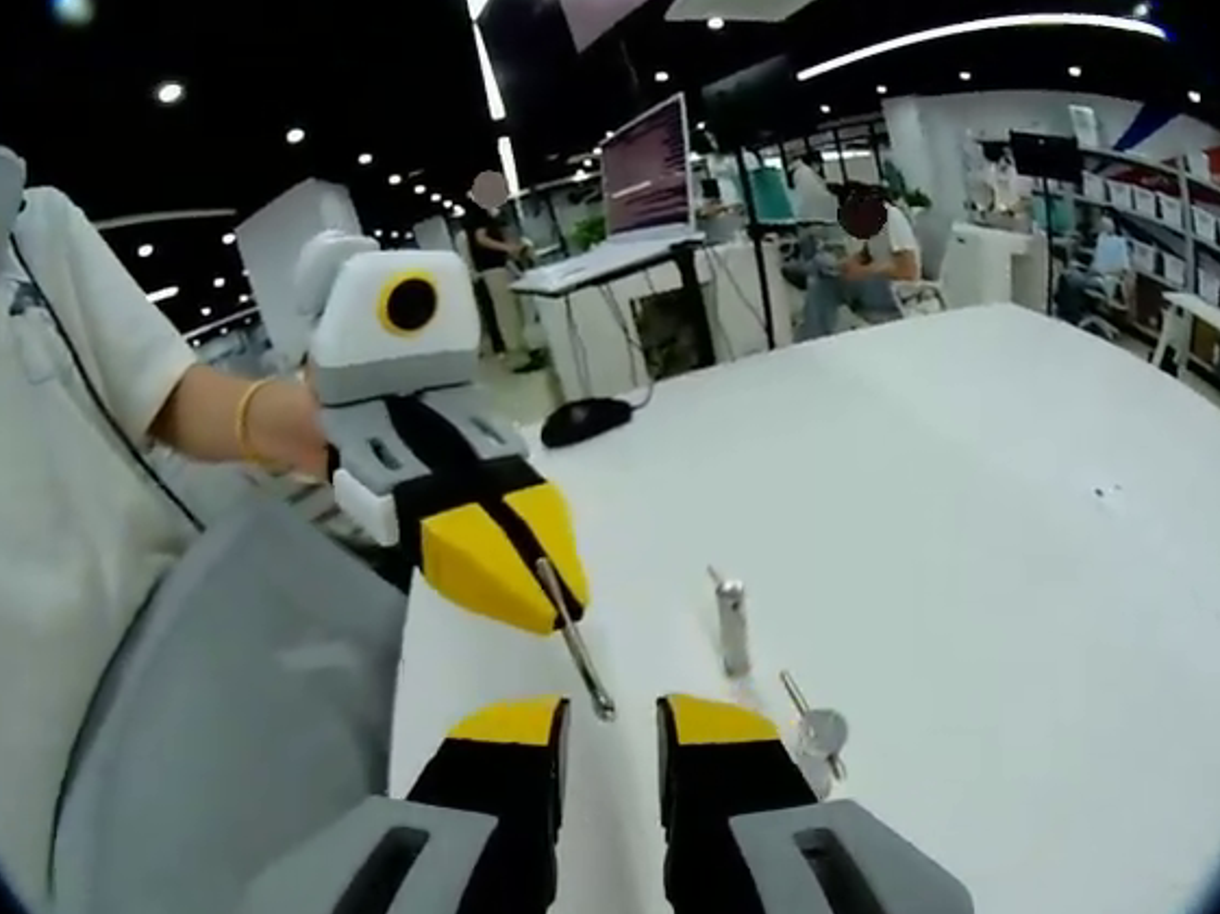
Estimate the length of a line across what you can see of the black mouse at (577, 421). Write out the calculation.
Real size ≈ 10.5 cm
Endpoints: (542, 433), (629, 404)
Apparent size = √((629 − 542)² + (433 − 404)²) = 92 px
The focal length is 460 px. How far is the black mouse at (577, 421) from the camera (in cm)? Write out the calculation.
Depth = focal length × real size / apparent size = 460 × 10.5 / 92 = 52.5 cm
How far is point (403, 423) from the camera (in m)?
0.190
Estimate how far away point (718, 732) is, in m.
0.085
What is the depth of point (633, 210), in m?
0.722
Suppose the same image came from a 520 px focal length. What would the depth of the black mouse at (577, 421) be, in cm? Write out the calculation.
Depth = focal length × real size / apparent size = 520 × 10.5 / 92 = 59.3 cm
